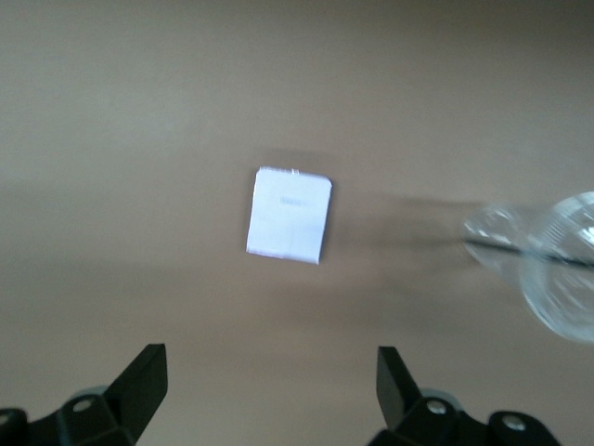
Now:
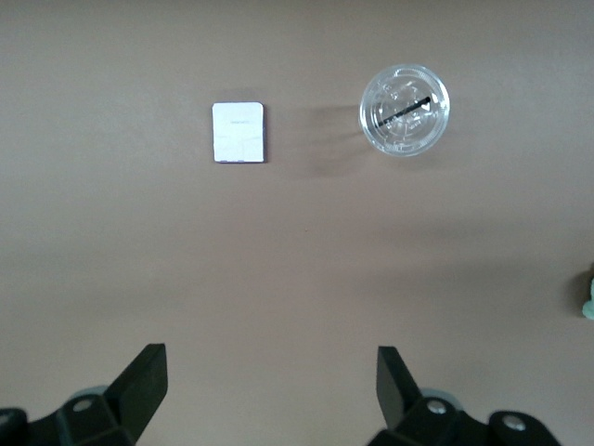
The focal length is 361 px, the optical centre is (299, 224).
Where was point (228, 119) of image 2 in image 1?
[278, 195]
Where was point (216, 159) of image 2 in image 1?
[249, 248]
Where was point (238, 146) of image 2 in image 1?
[286, 236]
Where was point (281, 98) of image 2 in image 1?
[358, 174]
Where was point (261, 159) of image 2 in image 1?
[315, 259]
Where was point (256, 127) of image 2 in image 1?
[317, 213]
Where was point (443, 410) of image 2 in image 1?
on the gripper
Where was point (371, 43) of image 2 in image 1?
[500, 121]
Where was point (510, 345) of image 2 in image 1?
out of view
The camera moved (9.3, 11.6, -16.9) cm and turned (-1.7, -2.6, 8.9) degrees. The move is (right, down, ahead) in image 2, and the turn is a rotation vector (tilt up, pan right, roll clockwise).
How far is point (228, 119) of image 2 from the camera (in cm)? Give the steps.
Match in image 1: (278, 195)
Lens distortion: small
Corrected for the turn = (278, 195) rotated by (1.7, 2.6, -8.9) degrees = (289, 187)
Parallax in y = 187 − 119 = 68 px
Pixels from centre = 187 − 224 = -37 px
Depth = (focal length × move down − pixels from centre × move ahead) / parallax = (361 × 11.6 − (-37) × (-16.9)) / 68 = (4187.6 − 625.3) / 68 = 3562.3 / 68 = 52.4 cm
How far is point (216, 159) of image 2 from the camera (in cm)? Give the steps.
Match in image 1: (249, 248)
Lens distortion: small
Corrected for the turn = (249, 248) rotated by (1.7, 2.6, -8.9) degrees = (269, 243)
Parallax in y = 243 − 159 = 84 px
Pixels from centre = 243 − 224 = 19 px
Depth = (focal length × move down − pixels from centre × move ahead) / parallax = (361 × 11.6 − 19 × (-16.9)) / 84 = (4187.6 − (-321.1)) / 84 = 4508.7 / 84 = 53.7 cm
